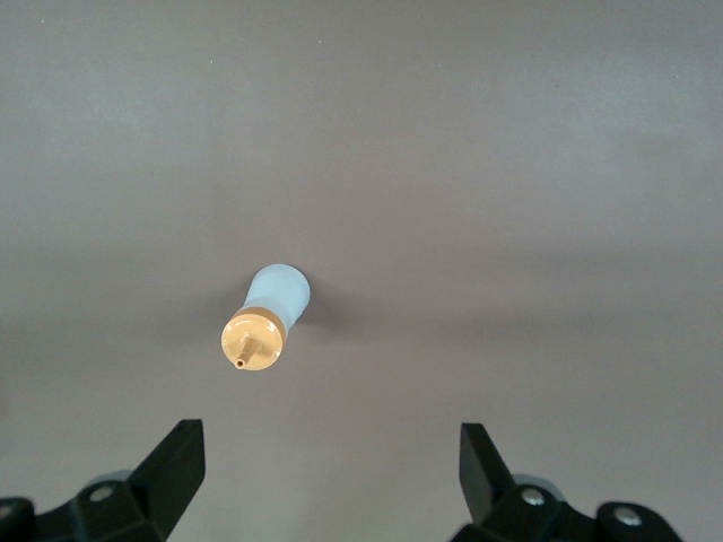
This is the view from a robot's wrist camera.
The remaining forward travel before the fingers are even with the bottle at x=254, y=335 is 21 centimetres.
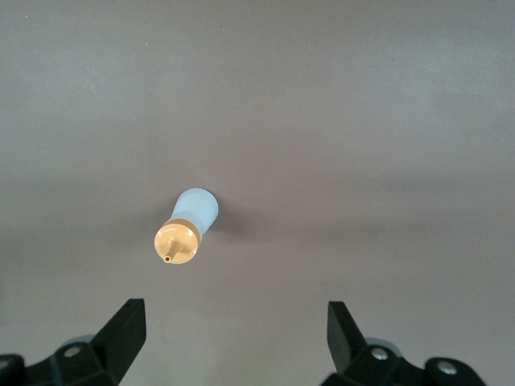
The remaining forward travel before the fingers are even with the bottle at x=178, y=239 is 21 centimetres.
